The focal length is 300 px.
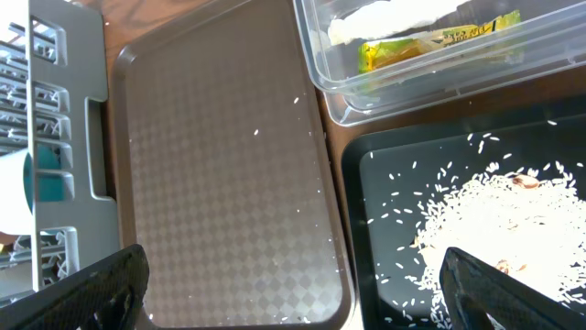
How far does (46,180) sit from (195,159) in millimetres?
179

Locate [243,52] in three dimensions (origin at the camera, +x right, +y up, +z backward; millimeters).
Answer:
(-58, 136, -363)

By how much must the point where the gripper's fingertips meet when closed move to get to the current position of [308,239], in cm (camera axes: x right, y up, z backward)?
(1.9, -4.4, -21.5)

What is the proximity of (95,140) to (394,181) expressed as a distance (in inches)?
16.07

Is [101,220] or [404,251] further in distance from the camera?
[101,220]

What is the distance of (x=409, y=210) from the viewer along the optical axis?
0.901ft

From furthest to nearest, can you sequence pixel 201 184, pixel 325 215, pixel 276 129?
pixel 201 184 → pixel 276 129 → pixel 325 215

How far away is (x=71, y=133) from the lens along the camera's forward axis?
15.54 inches

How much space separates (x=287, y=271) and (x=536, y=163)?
24.5 cm

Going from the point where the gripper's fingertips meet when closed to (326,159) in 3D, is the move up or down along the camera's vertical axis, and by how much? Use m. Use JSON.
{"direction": "up", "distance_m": 0.039}

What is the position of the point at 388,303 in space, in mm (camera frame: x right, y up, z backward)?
(91, -130, -275)

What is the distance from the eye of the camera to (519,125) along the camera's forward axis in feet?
0.811

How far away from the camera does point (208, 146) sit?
37.0 cm

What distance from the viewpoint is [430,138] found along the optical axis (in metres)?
0.272

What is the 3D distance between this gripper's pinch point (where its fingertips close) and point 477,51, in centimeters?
19.4

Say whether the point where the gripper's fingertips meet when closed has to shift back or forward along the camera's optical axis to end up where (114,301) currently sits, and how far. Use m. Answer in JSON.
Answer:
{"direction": "back", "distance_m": 0.017}

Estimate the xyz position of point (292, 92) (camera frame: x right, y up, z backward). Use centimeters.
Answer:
(0.3, 8.0, -33.2)

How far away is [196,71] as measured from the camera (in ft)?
1.275

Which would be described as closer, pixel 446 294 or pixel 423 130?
pixel 446 294

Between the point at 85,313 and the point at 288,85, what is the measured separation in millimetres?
298

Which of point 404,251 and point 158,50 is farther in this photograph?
point 158,50

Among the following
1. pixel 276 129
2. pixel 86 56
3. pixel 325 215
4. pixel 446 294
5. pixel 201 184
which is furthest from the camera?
pixel 86 56

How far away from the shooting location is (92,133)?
0.421 m

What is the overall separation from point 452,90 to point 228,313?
0.329m

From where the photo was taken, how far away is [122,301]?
0.266ft

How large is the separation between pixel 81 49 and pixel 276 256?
41.4 cm

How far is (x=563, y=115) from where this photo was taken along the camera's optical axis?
0.774ft
